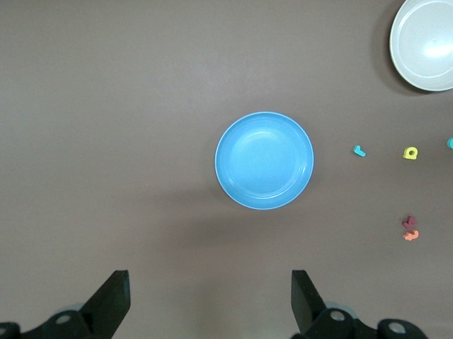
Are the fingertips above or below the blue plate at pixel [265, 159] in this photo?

below

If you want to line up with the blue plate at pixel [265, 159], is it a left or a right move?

right

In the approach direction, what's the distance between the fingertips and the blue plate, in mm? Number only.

406

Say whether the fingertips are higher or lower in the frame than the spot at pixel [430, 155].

lower

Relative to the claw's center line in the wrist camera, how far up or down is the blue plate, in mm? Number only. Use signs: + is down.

-54

